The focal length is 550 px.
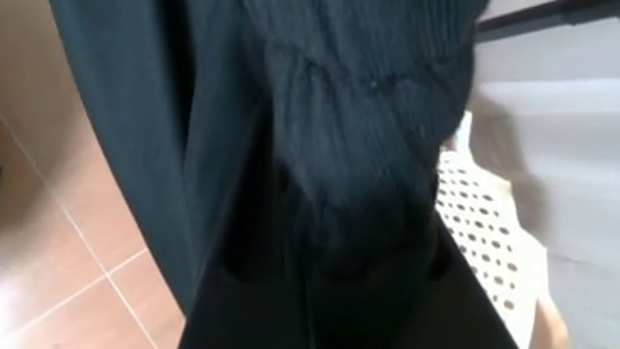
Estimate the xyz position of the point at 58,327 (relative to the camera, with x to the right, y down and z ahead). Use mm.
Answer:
(-505, 308, 1085)

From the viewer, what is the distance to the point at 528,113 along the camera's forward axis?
105.6 centimetres

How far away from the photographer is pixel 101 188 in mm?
1058

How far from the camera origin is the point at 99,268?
1089 millimetres

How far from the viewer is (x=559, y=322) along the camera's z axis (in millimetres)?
1376

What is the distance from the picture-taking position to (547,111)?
100.9 cm

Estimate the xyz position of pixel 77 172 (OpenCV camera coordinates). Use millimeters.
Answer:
(-449, -3, 1027)

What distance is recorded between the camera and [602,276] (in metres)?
1.163

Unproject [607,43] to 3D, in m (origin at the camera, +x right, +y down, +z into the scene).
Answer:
(0.429, -0.191, 0.803)

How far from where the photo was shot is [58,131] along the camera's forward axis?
39.09 inches

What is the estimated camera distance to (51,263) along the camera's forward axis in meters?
1.063

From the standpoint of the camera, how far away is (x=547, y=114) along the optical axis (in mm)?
1017
